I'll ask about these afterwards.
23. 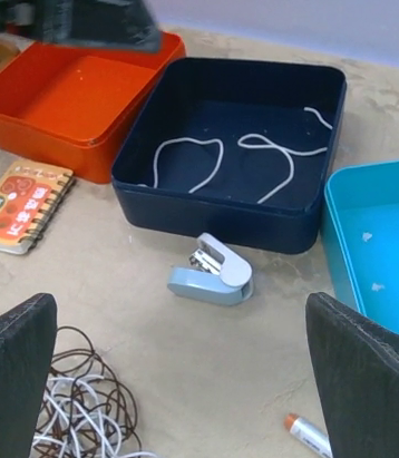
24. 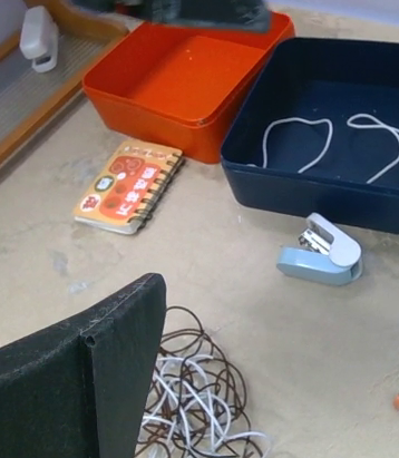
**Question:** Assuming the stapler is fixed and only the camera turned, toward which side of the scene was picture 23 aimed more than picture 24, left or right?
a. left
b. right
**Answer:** b

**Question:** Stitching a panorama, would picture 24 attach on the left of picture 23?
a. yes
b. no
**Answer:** a

